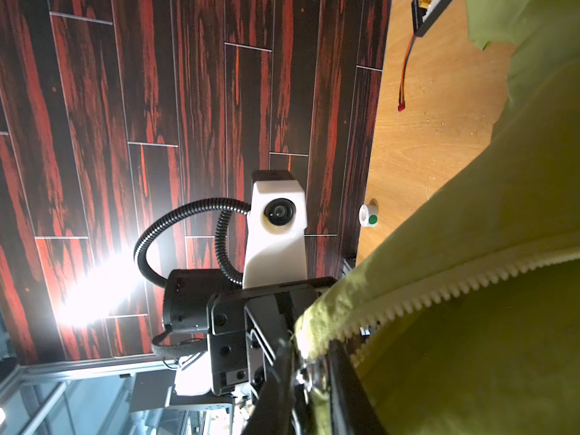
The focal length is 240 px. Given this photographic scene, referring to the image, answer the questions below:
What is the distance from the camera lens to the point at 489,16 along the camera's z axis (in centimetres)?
28.0

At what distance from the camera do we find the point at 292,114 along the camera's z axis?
65.0 cm

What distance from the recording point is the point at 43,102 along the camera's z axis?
55.9 cm

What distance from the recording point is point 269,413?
2.58 inches

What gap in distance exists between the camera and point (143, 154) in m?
0.62

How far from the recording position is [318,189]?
0.72 meters

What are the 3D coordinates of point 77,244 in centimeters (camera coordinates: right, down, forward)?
(-53.6, 6.4, 65.7)

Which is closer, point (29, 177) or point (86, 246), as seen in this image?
point (29, 177)

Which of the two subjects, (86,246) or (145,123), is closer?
(145,123)

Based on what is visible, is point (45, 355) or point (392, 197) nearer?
point (392, 197)

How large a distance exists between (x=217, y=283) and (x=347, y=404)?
0.19m

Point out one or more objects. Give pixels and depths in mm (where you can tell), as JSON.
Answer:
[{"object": "metal zipper slider", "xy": [310, 371], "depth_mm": 93}, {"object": "pale teeth", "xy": [480, 280]}]

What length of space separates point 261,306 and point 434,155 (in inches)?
16.04

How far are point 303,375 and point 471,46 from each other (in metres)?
0.46

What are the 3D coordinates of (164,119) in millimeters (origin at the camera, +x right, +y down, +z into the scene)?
(-299, -220, 605)

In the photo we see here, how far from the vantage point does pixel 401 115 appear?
0.50m

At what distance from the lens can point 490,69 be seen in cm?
30.9

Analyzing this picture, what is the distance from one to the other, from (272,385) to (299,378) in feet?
0.09
